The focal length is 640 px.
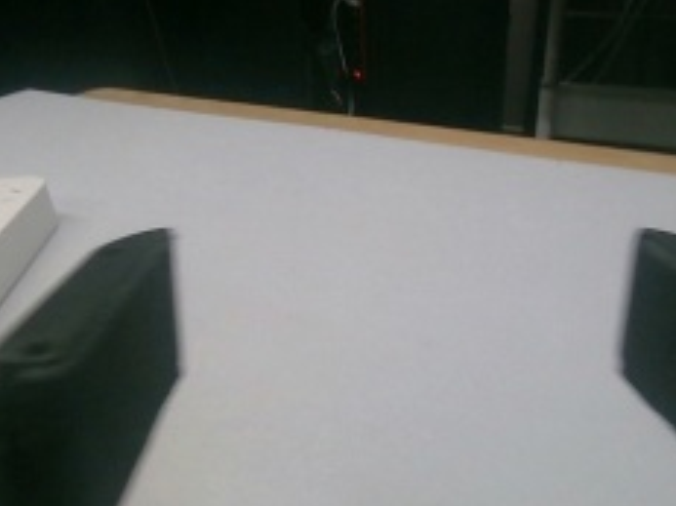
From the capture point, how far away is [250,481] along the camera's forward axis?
22.3cm

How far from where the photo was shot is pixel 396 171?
0.478m

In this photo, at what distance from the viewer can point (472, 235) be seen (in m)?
0.383

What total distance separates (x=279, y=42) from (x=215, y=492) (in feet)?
5.505

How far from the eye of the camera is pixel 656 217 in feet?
1.289

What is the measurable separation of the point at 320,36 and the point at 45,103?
4.829 feet

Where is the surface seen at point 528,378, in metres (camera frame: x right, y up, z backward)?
(0.079, -0.052, -0.266)

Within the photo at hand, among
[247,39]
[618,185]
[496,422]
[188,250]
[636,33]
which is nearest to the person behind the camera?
[496,422]

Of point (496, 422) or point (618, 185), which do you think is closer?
point (496, 422)

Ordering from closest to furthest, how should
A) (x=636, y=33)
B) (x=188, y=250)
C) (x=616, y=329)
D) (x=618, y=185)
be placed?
(x=616, y=329) → (x=188, y=250) → (x=618, y=185) → (x=636, y=33)

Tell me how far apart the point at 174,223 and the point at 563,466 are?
0.277 m

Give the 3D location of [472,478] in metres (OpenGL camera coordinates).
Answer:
(0.046, -0.077, -0.222)

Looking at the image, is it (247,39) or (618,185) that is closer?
(618,185)

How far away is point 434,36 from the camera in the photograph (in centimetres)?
218.3

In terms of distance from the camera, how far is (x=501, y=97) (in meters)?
2.133

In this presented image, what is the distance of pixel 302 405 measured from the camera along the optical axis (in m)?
0.256

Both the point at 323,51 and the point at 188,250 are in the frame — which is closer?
the point at 188,250

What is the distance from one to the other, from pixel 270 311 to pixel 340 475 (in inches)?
4.27

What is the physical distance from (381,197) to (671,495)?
26.6 cm

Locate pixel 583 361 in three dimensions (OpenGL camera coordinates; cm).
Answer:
(10.5, -4.6, -27.5)

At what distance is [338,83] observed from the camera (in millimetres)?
2196

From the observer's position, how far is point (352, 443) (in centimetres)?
23.8

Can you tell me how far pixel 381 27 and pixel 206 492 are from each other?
2.263m
